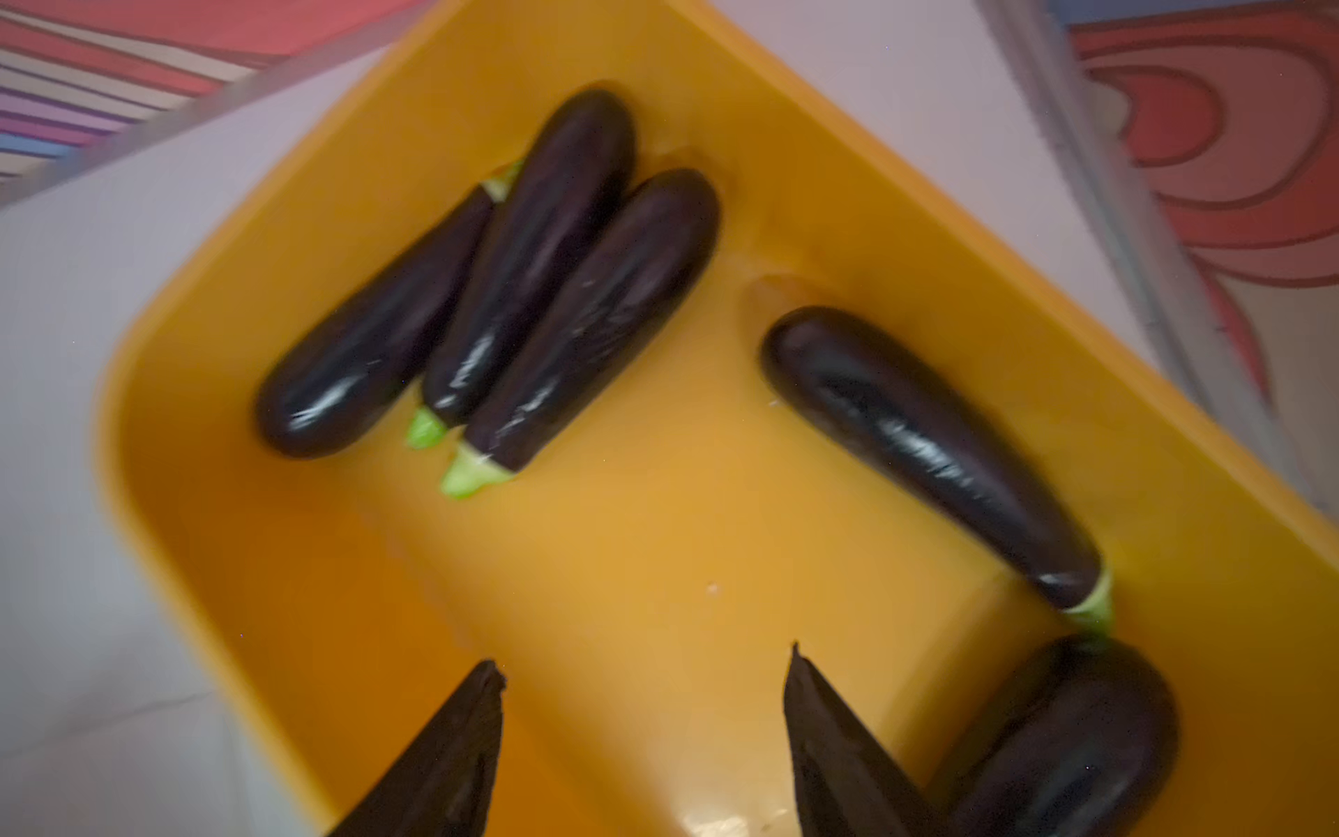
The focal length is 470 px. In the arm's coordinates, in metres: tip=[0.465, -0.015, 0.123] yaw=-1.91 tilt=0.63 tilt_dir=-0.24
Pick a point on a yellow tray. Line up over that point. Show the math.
Yellow tray: at (690, 538)
Where the gripper would land: (668, 590)
Offset right in the image ≈ 0.009 m
Offset up in the image ≈ 0.020 m
Image right, in the arm's axes = (cos(yaw), sin(yaw)) = (cos(-1.91), sin(-1.91)) = (-0.333, -0.943)
Image up, in the arm's axes = (-sin(yaw), cos(yaw)) = (0.943, -0.333)
Move = offset right × image right + offset up × image up = 0.009 × (-0.333, -0.943) + 0.020 × (0.943, -0.333) = (0.016, -0.015) m
Target = tip + move = (0.465, -0.015) + (0.016, -0.015) = (0.481, -0.030) m
Distance to move = √(0.016² + (-0.015)²) = 0.022 m
Already lined up (within 0.02 m)? 0.022 ≥ 0.02, so no
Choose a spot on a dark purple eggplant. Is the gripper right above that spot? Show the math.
Dark purple eggplant: at (858, 385)
Where the gripper would land: (668, 590)
Offset right in the image ≈ 0.068 m
Offset up in the image ≈ 0.072 m
Image right, in the arm's axes = (cos(yaw), sin(yaw)) = (cos(-1.91), sin(-1.91)) = (-0.333, -0.943)
Image up, in the arm's axes = (-sin(yaw), cos(yaw)) = (0.943, -0.333)
Move = offset right × image right + offset up × image up = 0.068 × (-0.333, -0.943) + 0.072 × (0.943, -0.333) = (0.045, -0.088) m
Target = tip + move = (0.465, -0.015) + (0.045, -0.088) = (0.510, -0.103) m
Distance to move = √(0.045² + (-0.088)²) = 0.099 m
Lined up (within 0.02 m)? 0.099 ≥ 0.02, so no
